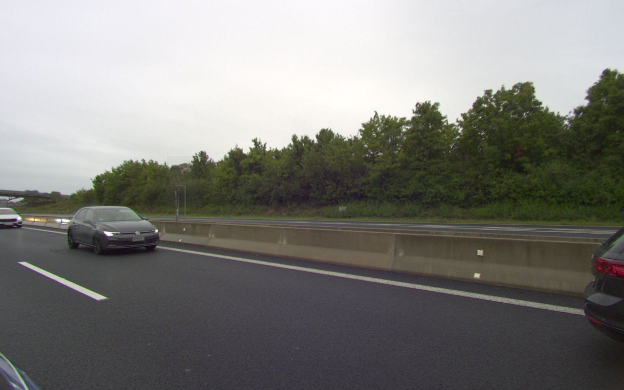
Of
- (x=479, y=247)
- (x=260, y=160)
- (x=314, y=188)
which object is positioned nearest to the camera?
(x=479, y=247)

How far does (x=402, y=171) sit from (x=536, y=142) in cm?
1207

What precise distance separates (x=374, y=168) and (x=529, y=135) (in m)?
13.9

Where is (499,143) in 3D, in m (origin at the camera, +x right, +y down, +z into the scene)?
(17.43, -4.63, 33.82)

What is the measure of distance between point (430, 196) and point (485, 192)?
468cm

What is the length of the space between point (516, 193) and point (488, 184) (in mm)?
2370

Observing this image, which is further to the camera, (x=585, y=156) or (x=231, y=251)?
(x=585, y=156)

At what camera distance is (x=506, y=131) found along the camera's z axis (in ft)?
119

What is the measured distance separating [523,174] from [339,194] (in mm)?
18579

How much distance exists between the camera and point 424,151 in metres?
38.0

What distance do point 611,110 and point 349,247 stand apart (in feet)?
105

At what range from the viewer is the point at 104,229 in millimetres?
11127

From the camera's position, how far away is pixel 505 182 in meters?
31.9

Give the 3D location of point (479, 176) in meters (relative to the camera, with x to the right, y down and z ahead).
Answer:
(15.18, -1.66, 32.89)

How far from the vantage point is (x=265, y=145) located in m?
55.7

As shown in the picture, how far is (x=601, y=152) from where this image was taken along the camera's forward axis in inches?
1241

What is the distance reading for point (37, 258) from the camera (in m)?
10.2

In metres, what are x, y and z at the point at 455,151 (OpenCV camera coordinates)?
(15.39, -4.53, 39.09)

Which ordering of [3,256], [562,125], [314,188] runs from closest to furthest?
[3,256]
[562,125]
[314,188]

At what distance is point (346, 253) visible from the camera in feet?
28.1

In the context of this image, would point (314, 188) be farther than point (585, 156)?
Yes

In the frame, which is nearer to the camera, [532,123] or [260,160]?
[532,123]

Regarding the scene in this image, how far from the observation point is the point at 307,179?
45.3 metres
